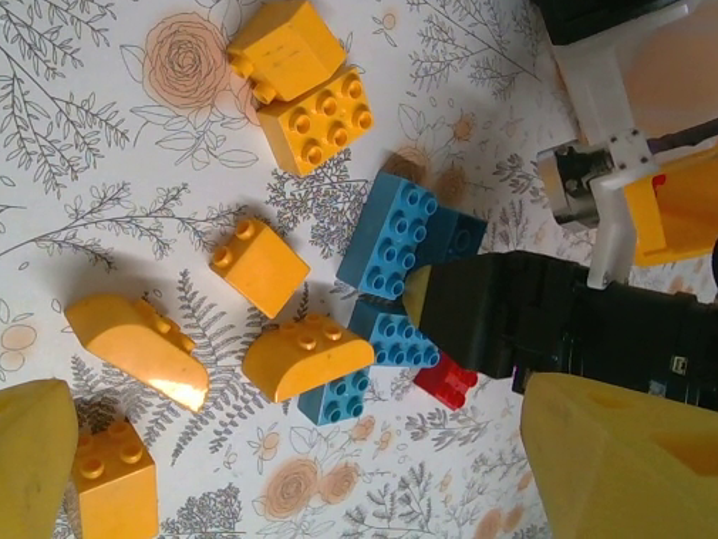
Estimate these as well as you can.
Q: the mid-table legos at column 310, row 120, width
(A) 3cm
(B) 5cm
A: A
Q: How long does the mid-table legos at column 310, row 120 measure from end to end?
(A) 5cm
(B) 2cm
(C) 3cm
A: A
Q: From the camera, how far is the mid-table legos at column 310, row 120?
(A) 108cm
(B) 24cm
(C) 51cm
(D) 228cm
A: B
